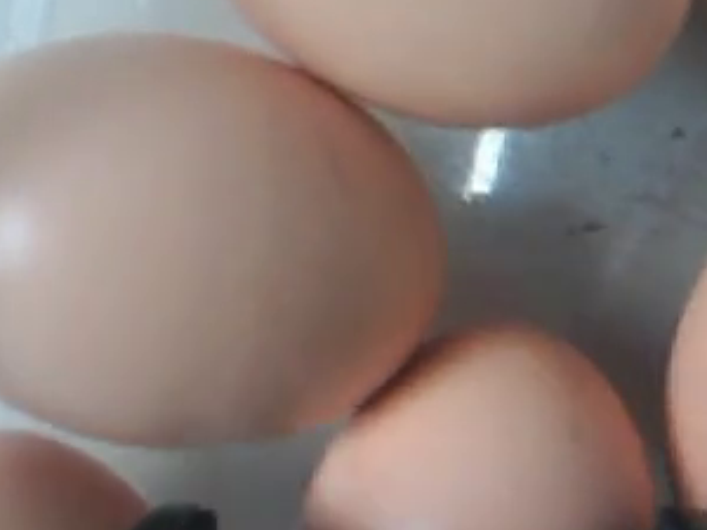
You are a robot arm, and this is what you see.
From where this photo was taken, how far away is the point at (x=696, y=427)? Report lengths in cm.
~12.1 cm
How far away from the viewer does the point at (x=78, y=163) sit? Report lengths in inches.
~4.2 in
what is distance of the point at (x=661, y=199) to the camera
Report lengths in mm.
~157 mm
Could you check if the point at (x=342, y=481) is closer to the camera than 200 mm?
Yes
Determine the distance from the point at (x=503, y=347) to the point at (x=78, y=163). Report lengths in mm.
~49 mm
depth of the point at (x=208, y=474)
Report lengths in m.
~0.169 m
